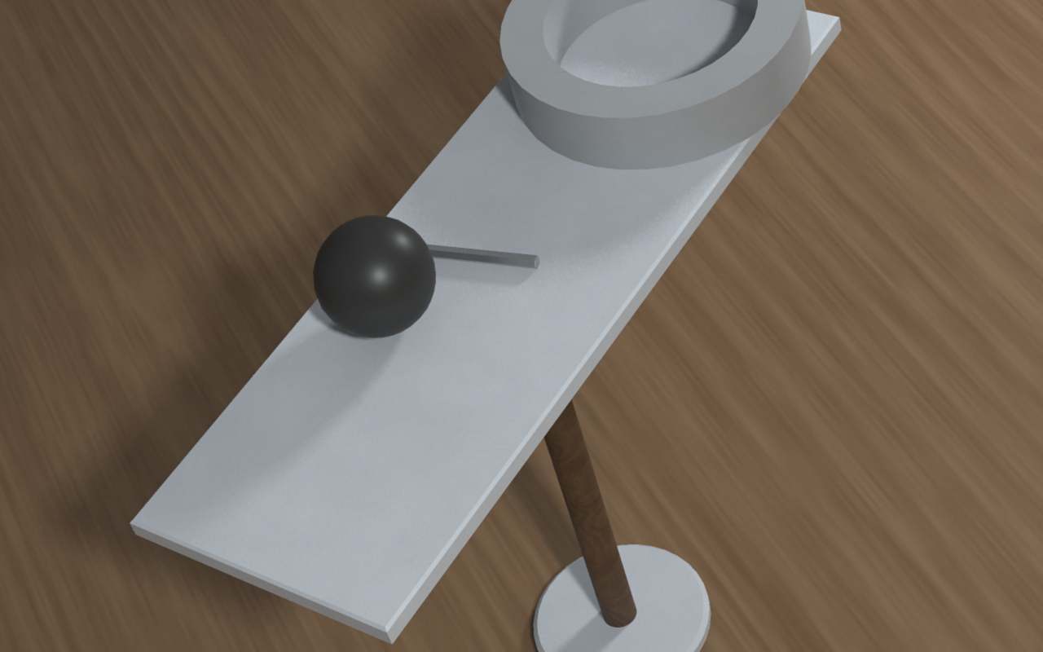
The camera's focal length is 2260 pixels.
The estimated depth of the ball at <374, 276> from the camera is 71.2 cm.
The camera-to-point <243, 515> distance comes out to 70.1 cm.
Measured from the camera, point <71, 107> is 122.0 cm away.
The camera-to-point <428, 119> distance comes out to 114.8 cm.
